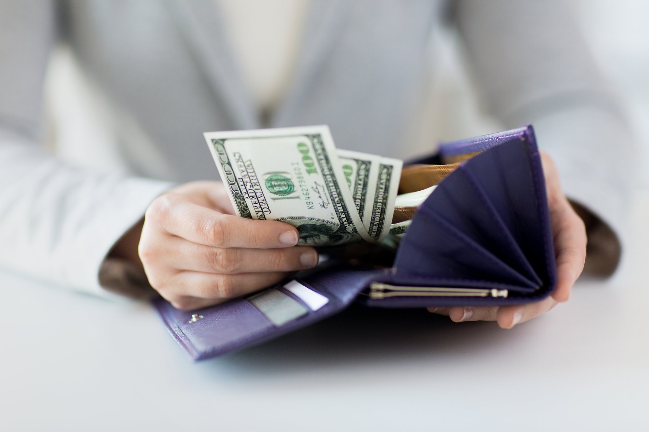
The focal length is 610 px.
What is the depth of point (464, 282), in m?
0.311
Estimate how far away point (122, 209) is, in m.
0.460
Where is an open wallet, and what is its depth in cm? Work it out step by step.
Location: (426, 259)
Endpoints: (183, 347), (543, 197)
Apparent span = √((543 − 183)² + (347 − 197)²) = 390 px
Actual span ≈ 20.5 cm
Distance = focal length × actual span / apparent span = 610 × 20.5 / 390 = 32.1 cm
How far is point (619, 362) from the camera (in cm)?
35.7
